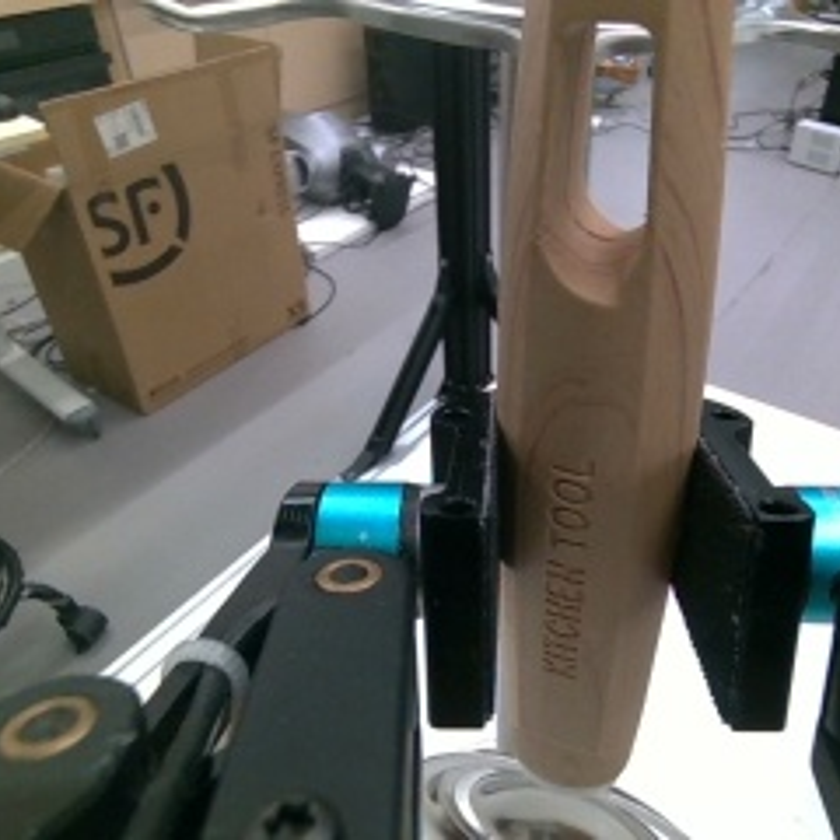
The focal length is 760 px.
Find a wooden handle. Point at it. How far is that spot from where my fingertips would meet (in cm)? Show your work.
Where the fingertips would meet: at (576, 470), depth: about 11.4 cm
Wooden handle: at (607, 288), depth: about 8.3 cm
Ahead = object depth - fingertip depth = 8.3 - 11.4 = -3.1 cm
Right of the fingertips: about 0.1 cm
Down from the fingertips: about -2.2 cm
Distance = sqrt(ahead^2 + right^2 + down^2) = sqrt((-3.1)^2 + 0.1^2 + (-2.2)^2) = 3.8 cm
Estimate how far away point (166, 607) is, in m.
1.244
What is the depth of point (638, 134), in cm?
310.6
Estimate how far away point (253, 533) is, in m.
1.378
